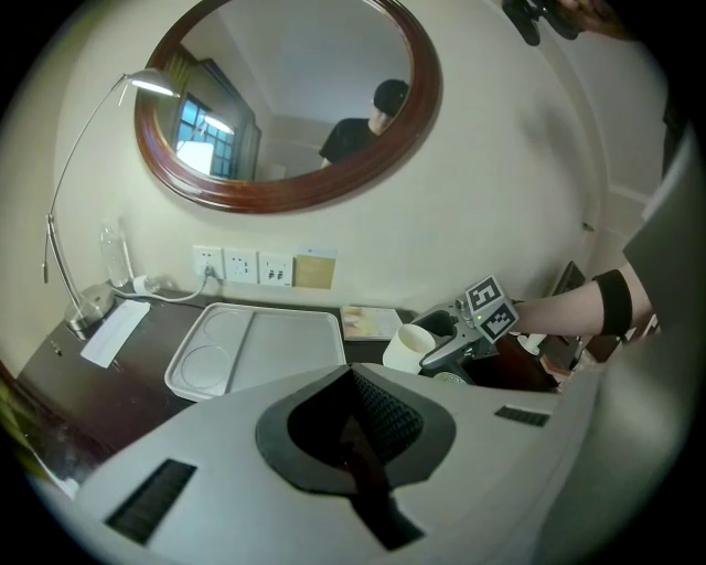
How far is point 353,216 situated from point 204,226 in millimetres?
379

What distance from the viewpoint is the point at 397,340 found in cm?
30.2

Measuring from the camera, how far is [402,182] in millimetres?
371

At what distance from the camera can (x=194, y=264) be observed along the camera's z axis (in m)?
0.36

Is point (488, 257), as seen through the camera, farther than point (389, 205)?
Yes

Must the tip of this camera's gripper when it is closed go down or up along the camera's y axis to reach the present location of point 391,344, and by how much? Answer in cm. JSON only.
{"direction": "down", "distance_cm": 7.9}

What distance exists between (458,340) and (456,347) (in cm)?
1.2

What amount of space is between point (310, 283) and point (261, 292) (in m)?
0.14

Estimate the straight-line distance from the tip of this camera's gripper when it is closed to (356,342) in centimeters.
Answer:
29.3

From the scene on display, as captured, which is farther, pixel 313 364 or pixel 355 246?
pixel 355 246

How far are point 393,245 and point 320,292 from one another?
0.25 m

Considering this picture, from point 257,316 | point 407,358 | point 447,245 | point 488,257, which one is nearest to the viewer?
point 407,358

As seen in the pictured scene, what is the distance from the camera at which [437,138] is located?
324mm

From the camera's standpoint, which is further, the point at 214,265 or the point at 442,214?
the point at 442,214

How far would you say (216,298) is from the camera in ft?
1.35

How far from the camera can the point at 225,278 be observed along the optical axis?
394 millimetres

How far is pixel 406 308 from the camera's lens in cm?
56.7

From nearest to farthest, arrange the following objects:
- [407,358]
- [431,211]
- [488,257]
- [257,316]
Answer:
[407,358]
[257,316]
[431,211]
[488,257]

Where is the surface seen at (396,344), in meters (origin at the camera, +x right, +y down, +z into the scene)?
(0.093, 0.126, 0.305)

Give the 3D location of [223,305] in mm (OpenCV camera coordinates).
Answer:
(-306, 61, 348)

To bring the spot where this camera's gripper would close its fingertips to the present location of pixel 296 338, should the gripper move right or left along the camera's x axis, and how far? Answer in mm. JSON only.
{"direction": "left", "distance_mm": 123}

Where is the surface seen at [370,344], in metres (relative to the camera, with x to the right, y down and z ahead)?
(0.052, 0.157, 0.387)

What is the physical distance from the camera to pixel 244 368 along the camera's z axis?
0.817ft

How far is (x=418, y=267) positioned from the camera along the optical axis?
0.50 meters

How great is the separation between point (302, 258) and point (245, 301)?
216mm

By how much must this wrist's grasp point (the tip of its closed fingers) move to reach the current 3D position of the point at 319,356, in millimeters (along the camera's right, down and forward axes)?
(-67, 102, 206)

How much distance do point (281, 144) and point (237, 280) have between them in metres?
0.35
